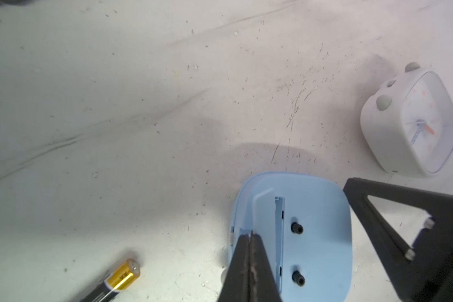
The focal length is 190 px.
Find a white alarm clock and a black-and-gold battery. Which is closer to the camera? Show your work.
White alarm clock: pixel (392, 115), depth: about 17.4 cm
Black-and-gold battery: pixel (126, 274), depth: about 12.8 cm
Comparison: 12.8 < 17.4
Answer: black-and-gold battery
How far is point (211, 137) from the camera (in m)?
0.169
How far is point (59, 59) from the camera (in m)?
0.147
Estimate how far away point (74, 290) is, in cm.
12.8
